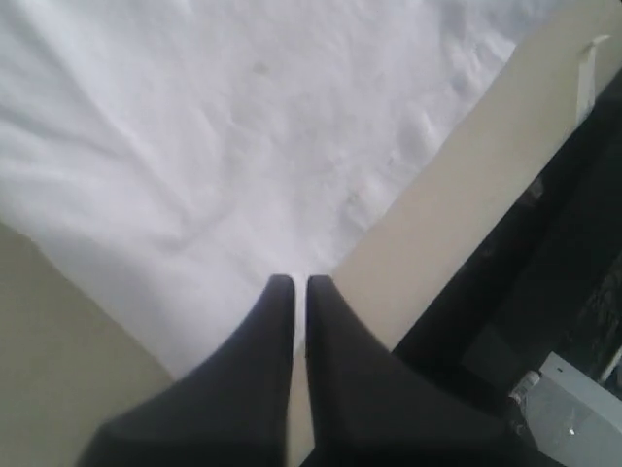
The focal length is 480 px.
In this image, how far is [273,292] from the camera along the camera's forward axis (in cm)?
11.5

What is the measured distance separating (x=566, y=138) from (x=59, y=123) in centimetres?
31.7

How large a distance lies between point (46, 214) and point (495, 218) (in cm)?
24.0

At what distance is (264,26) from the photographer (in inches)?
7.12

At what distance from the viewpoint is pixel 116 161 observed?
157 mm

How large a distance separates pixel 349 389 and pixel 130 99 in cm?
12.4

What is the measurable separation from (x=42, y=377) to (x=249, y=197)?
0.092 m

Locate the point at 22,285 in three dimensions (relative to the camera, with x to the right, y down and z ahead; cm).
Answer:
(-8.8, 2.3, 14.8)

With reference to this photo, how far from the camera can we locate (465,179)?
0.872 ft

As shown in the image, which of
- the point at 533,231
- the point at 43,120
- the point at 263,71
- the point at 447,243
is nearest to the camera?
the point at 43,120

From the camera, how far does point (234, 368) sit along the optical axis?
79mm

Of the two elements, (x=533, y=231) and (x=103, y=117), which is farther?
(x=533, y=231)

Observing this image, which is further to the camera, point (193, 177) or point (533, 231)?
point (533, 231)

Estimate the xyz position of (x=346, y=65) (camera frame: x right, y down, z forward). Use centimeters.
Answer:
(1.6, -6.2, 20.5)

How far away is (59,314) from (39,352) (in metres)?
0.013

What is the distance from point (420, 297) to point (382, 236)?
0.051 meters

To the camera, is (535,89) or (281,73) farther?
(535,89)

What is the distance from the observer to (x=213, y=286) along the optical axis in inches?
7.26

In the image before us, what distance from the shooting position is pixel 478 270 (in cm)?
33.6

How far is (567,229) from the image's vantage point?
14.31 inches

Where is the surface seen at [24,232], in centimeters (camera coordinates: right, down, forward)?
(-8.6, 0.6, 14.5)

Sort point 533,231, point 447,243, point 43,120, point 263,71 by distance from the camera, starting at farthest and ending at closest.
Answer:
point 533,231 → point 447,243 → point 263,71 → point 43,120

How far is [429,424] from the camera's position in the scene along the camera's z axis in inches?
2.46
